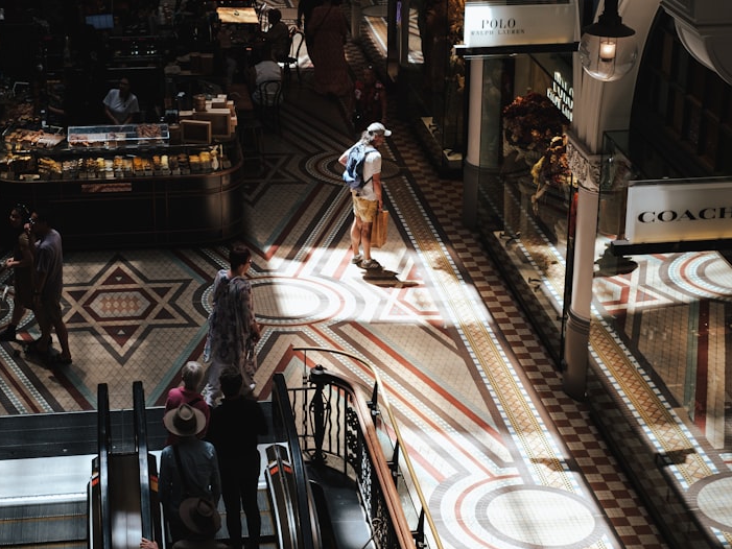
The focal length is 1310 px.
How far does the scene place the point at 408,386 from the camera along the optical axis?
10.7 m

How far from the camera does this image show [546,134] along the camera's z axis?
11203 millimetres

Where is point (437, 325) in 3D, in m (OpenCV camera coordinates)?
(0.64, 0.45, 11.75)

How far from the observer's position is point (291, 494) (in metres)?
7.72

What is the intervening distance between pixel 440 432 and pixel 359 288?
2685mm

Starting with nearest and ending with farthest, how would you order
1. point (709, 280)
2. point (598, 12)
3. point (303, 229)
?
point (709, 280), point (598, 12), point (303, 229)

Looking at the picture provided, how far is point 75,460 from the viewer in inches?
357

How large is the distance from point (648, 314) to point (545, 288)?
2511mm

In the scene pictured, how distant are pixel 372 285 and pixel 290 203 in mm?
2367

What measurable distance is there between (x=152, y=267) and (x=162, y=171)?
100 cm

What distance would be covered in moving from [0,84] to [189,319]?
548 cm

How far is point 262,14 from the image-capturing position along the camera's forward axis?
21.6 meters

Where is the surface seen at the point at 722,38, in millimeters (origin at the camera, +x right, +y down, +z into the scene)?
(1362, -906, 5065)

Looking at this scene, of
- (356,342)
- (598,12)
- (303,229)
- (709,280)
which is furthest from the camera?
(303,229)

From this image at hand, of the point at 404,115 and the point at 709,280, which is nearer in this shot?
the point at 709,280

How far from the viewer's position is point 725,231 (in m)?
6.85

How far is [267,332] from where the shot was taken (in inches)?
454

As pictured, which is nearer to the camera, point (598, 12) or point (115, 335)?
point (598, 12)

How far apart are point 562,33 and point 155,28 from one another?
8.47m

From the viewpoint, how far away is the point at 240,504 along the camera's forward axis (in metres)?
8.20

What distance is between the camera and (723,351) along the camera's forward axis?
8017mm

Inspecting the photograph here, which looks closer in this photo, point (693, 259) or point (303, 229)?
point (693, 259)

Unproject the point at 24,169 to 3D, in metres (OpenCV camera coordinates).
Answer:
(-3.38, -1.04, 12.81)
